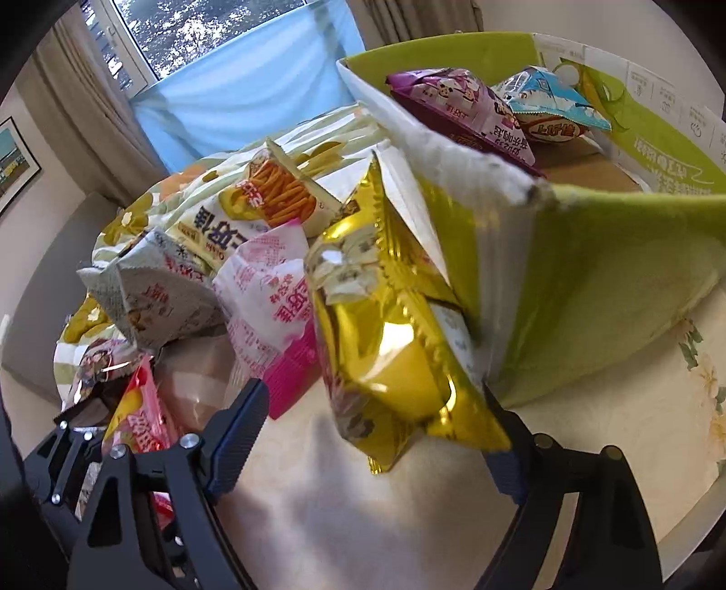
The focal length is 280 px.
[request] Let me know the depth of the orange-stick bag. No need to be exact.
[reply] 18 cm
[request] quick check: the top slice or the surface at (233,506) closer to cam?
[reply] I don't see any top slice in this image.
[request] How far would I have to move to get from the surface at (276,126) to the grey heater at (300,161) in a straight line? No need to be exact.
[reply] I'd need a view that shows the grey heater, and this one doesn't.
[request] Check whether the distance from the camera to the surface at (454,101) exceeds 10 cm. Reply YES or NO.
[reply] YES
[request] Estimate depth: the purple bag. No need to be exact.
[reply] 15 cm
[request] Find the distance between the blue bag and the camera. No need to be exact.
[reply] 14 cm
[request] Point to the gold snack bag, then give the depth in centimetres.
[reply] (390,345), 6 cm
